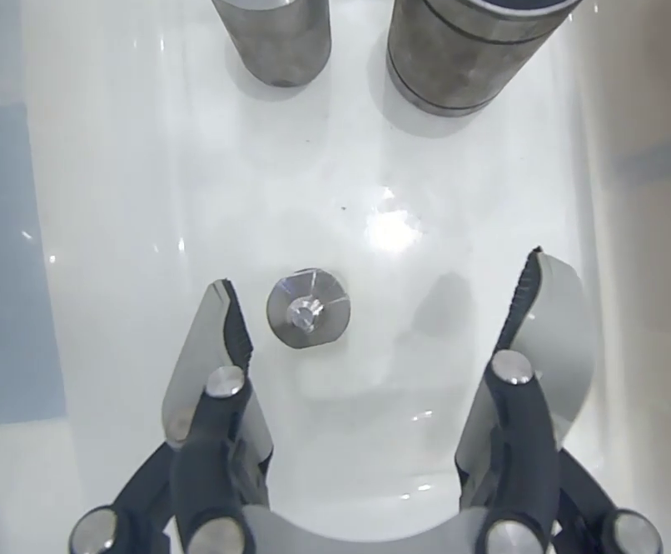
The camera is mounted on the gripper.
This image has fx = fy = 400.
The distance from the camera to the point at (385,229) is 16.5 centimeters.
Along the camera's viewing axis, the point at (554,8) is 8.9 centimeters out.
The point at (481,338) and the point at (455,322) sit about 1.3 centimeters from each other.
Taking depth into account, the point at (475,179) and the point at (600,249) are 6.2 centimeters apart.
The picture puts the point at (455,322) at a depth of 16.5 centimeters.
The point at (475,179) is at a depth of 16.2 centimeters.
